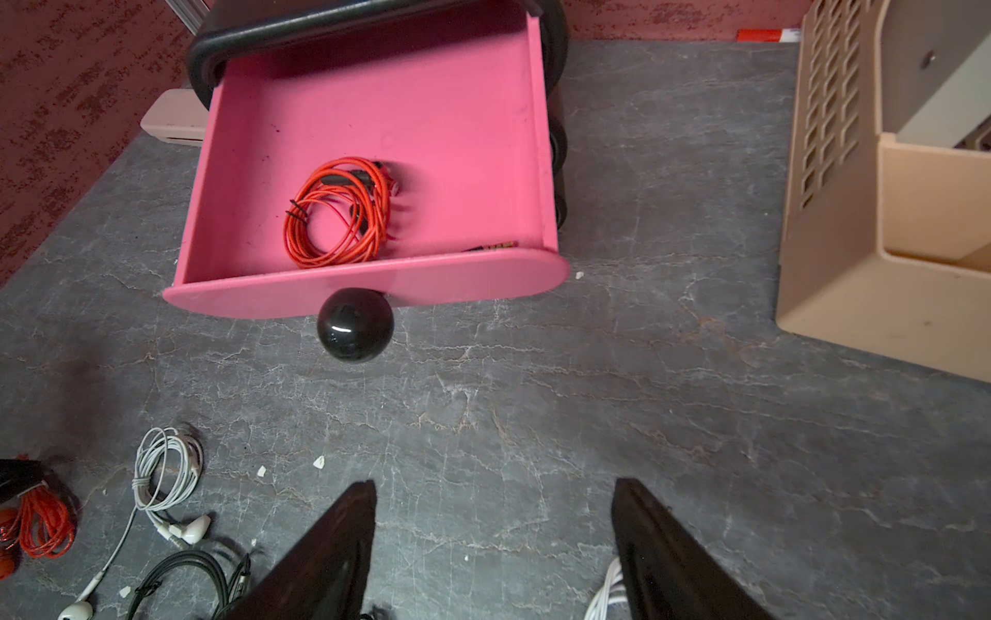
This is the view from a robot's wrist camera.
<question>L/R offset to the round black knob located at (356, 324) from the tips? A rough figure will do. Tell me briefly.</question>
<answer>5 centimeters to the left.</answer>
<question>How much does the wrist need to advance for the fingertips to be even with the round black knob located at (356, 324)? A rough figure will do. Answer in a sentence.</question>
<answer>That'd be 6 centimeters.</answer>
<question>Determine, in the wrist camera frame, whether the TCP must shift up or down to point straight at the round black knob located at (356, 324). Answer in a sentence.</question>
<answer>Shift up.</answer>
